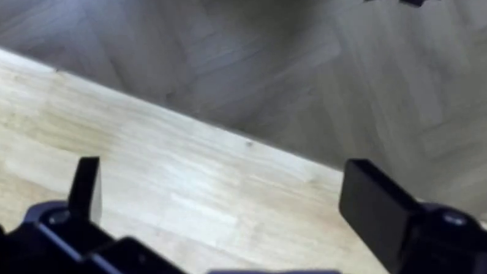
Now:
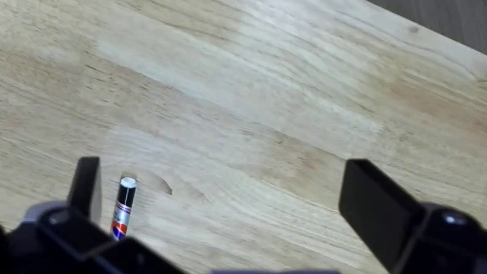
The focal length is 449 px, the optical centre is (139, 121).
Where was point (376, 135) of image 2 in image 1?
[234, 226]
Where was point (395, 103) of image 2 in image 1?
[244, 202]
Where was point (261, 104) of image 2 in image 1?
[136, 205]
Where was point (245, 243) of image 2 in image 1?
out of view
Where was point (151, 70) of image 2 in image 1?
[47, 182]
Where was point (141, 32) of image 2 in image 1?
[37, 153]
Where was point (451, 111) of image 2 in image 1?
[292, 206]
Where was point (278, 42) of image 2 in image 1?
[143, 157]
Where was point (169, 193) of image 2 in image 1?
out of view
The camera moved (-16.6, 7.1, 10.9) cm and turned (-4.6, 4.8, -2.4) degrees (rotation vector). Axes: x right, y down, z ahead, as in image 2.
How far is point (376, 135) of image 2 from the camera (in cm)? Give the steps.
In image 1: (234, 226)
Lens distortion: small
With the camera's turn undone = (234, 226) rotated by (4.6, -4.8, 2.4) degrees = (191, 190)
Parallax in x = 191 - 376 = -185 px
Pixels from centre = 191 - 139 = 52 px
Depth = (focal length · move right - pixels from centre · move ahead) / parallax = (449 · (-16.6) - 52 · 10.9) / (-185) = (-7453.4 - 566.8) / (-185) = -8020.2 / (-185) = 43.4 cm
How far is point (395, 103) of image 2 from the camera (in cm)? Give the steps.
In image 1: (244, 202)
Lens distortion: small
With the camera's turn undone = (244, 202) rotated by (4.6, -4.8, 2.4) degrees = (201, 168)
Parallax in x = 201 - 395 = -194 px
Pixels from centre = 201 - 139 = 62 px
Depth = (focal length · move right - pixels from centre · move ahead) / parallax = (449 · (-16.6) - 62 · 10.9) / (-194) = (-7453.4 - 675.8) / (-194) = -8129.2 / (-194) = 41.9 cm
